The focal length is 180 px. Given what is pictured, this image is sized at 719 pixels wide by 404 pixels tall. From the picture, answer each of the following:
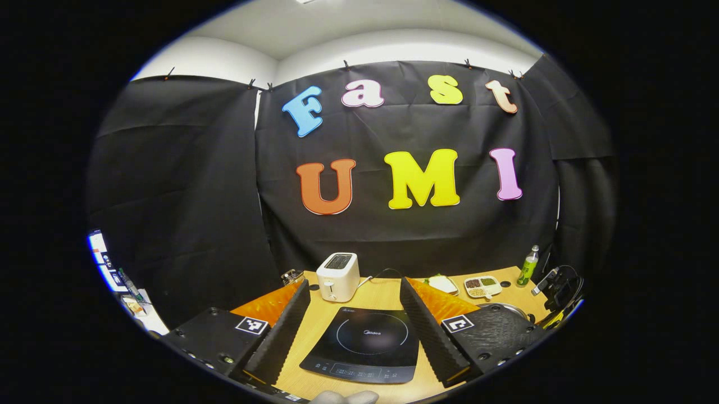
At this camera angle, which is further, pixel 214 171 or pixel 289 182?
pixel 289 182

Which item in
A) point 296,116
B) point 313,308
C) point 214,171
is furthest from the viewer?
point 296,116

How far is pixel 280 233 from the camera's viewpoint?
0.950m

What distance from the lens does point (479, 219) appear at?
720mm

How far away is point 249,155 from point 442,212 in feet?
3.515

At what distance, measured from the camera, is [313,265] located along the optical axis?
3.071 feet

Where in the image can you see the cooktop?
(365, 345)

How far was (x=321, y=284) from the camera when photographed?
1.918 ft

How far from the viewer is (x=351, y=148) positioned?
0.854 meters

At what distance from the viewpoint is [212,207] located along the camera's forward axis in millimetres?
656

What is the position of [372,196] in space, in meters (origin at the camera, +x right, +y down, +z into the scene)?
(0.071, -0.041, 0.855)

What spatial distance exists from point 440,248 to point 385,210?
1.125 ft

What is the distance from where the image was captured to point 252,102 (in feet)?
2.674

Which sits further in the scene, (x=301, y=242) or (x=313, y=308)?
(x=301, y=242)

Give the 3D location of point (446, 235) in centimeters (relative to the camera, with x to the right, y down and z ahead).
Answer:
(42.5, 17.1, 76.5)

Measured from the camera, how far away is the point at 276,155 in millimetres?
927

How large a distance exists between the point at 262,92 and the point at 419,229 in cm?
140.5

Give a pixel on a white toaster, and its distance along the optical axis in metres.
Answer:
(338, 275), 0.566 metres

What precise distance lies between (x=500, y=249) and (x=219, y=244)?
1419mm

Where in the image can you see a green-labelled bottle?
[527, 267]
